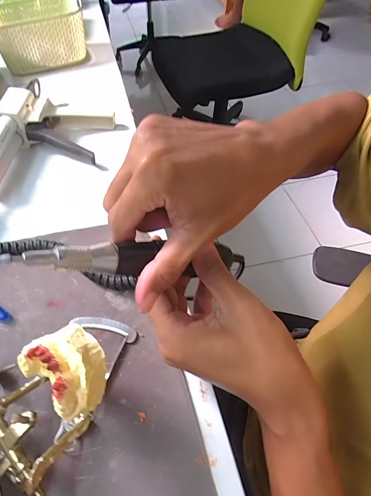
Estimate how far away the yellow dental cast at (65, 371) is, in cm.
17.9
